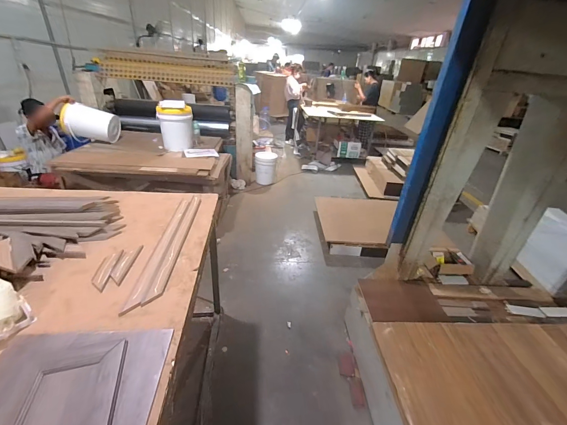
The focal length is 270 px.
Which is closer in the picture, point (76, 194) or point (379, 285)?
point (76, 194)

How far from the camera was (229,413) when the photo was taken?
3.889 feet

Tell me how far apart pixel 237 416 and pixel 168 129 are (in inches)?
84.12

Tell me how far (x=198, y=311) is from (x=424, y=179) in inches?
59.81

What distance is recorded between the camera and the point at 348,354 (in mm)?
1567

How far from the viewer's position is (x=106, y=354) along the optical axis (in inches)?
23.95

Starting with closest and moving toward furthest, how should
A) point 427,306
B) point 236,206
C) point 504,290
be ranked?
point 427,306 < point 504,290 < point 236,206

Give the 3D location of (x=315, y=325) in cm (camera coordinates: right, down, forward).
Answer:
(20.8, 73.7, 174.0)

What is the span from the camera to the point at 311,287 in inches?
80.38

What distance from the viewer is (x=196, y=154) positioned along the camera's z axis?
2.380m

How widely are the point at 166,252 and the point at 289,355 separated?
3.254 feet

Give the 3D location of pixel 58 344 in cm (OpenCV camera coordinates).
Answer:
(-52.1, 30.6, 61.9)

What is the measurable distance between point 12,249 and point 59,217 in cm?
23.1

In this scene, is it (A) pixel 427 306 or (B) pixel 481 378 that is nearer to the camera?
(B) pixel 481 378

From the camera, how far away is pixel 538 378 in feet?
3.856

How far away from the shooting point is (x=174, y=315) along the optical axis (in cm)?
73.0

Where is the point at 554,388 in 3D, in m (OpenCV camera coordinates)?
(1.162, 0.754, 1.144)

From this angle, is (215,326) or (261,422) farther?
(215,326)

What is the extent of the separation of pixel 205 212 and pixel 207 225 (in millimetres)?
90

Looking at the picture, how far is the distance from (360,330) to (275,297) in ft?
2.157

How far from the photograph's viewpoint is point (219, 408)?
1193 mm

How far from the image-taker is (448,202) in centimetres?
139.4

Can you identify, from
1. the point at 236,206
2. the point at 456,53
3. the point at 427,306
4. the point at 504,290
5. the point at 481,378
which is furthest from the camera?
the point at 236,206
